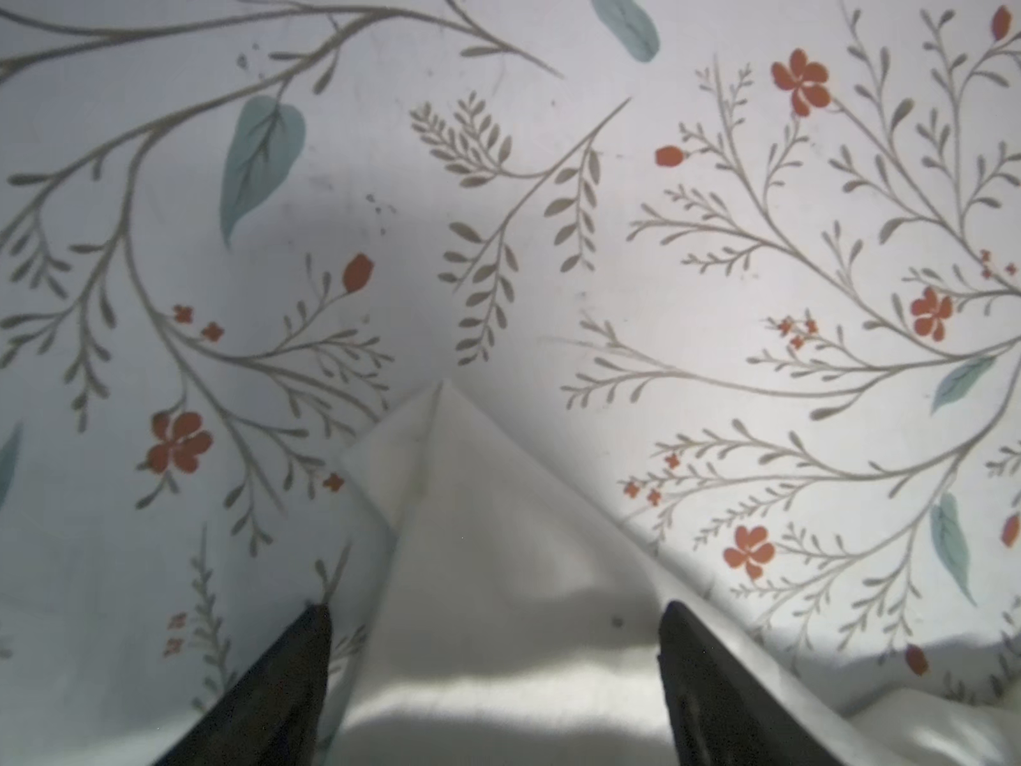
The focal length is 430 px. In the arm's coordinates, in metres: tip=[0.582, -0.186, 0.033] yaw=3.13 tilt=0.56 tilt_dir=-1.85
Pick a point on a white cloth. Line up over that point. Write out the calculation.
White cloth: pixel (507, 666)
Where the gripper would land: (483, 614)
Offset right in the image ≈ 0.006 m
Offset up in the image ≈ -0.012 m
Image right, in the arm's axes = (cos(yaw), sin(yaw)) = (cos(3.13), sin(3.13)) = (-1.000, 0.012)
Image up, in the arm's axes = (-sin(yaw), cos(yaw)) = (-0.012, -1.000)
Move = offset right × image right + offset up × image up = 0.006 × (-1.000, 0.012) + (-0.012) × (-0.012, -1.000) = (-0.006, 0.012) m
New position = tip + move = (0.582, -0.186) + (-0.006, 0.012) = (0.576, -0.174) m
Length of the move = √((-0.006)² + 0.012²) = 0.013 m
Lined up before moving (within 0.02 m)? 0.013 < 0.02, so yes
